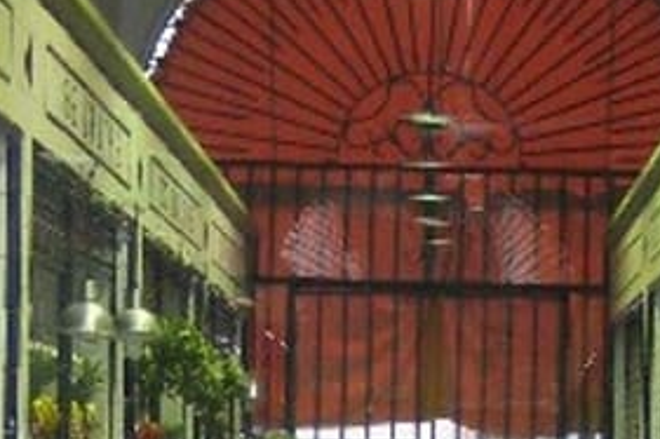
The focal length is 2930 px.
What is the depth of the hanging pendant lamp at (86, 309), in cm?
1247.7
